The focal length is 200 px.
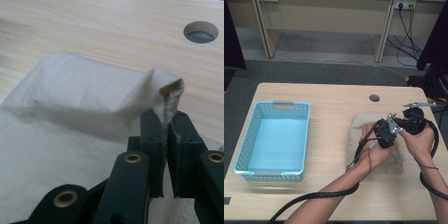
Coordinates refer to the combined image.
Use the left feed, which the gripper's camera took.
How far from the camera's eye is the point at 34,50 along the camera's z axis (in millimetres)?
332

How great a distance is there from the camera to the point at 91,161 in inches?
8.01

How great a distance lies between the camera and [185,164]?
0.073 m

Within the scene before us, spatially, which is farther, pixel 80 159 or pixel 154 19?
pixel 154 19

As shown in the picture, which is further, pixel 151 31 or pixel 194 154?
pixel 151 31

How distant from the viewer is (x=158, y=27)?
302 millimetres

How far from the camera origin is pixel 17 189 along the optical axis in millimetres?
215

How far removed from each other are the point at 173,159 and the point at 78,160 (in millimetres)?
146

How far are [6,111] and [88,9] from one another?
0.718 ft

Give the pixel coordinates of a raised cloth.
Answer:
(62, 116)

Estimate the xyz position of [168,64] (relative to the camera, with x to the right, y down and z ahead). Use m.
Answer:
(0.075, -0.062, 0.260)

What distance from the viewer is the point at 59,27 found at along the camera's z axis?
0.349m

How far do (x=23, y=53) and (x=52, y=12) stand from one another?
10.3 centimetres

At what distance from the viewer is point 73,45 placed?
12.58 inches

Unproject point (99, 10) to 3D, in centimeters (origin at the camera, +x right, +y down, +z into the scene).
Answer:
(-2.0, -17.4, 35.4)

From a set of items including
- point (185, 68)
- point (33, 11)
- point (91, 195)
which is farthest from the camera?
point (33, 11)

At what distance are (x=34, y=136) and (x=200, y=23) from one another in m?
0.275

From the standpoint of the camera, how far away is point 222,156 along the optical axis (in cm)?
6.7
